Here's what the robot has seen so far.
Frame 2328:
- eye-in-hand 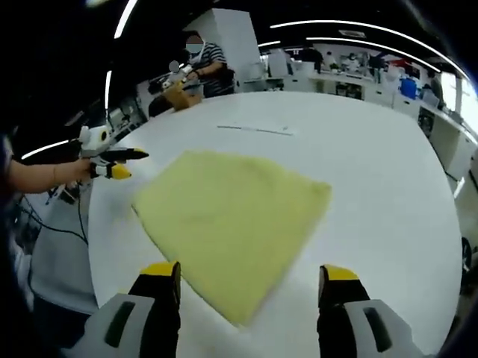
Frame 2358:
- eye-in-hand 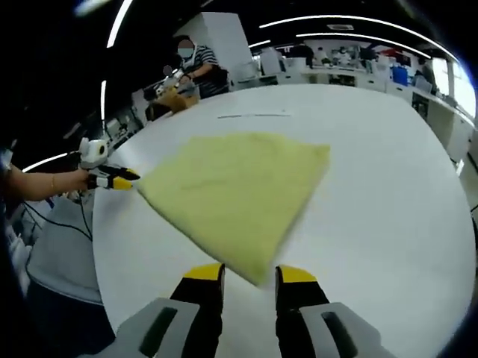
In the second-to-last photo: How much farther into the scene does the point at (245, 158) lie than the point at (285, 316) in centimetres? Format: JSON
{"answer_cm": 19.7}
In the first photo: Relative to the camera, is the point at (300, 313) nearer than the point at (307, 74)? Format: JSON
{"answer": true}
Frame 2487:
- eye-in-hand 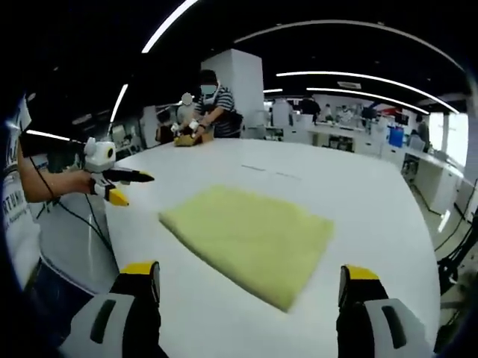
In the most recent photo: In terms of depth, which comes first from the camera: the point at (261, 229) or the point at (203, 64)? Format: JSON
{"answer": "point at (261, 229)"}
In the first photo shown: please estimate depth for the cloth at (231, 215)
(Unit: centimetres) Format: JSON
{"answer_cm": 21.5}
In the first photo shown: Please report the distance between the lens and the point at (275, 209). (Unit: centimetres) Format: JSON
{"answer_cm": 20.6}
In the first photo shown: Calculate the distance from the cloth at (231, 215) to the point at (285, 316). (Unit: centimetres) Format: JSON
{"answer_cm": 14.5}
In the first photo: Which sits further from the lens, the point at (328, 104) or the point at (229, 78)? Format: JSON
{"answer": "point at (229, 78)"}
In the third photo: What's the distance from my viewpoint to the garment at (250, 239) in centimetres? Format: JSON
{"answer_cm": 28.7}
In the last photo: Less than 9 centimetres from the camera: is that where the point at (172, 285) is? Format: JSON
{"answer": false}
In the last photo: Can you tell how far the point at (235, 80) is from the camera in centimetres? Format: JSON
{"answer_cm": 247.1}
